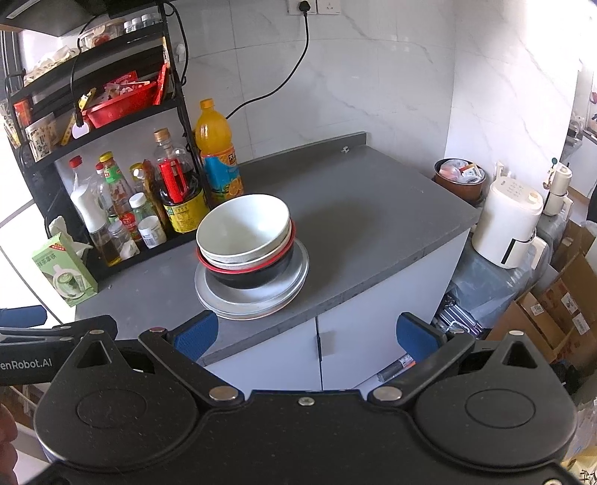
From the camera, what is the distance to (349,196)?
0.673 metres

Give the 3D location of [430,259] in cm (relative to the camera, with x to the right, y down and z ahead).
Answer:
(28.0, 2.8, 58.7)

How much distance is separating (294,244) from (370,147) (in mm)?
582

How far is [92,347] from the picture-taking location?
65 mm

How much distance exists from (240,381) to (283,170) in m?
0.585

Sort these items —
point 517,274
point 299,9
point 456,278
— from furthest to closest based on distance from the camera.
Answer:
point 456,278 > point 517,274 > point 299,9

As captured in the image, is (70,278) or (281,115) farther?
(281,115)

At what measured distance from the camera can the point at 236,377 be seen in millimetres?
469

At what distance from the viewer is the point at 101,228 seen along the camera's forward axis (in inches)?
18.93

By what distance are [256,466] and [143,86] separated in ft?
1.951

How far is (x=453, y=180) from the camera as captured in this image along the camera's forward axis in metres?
0.963

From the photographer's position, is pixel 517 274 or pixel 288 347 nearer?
pixel 288 347

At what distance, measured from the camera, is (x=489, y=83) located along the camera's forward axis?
80.4cm

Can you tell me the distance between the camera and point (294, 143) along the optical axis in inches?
31.74

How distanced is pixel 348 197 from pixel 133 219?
0.512m

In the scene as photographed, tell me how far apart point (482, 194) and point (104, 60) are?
1355 millimetres

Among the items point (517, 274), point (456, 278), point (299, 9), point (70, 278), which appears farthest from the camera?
point (456, 278)

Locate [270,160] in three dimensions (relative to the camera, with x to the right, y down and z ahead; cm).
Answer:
(-10.7, -25.5, 78.4)

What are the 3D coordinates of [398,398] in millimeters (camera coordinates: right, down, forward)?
(21, 34, 54)

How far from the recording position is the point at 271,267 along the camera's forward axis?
0.399 meters

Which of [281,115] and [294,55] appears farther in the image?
[281,115]

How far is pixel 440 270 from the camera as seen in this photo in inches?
26.23

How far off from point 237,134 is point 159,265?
405 millimetres
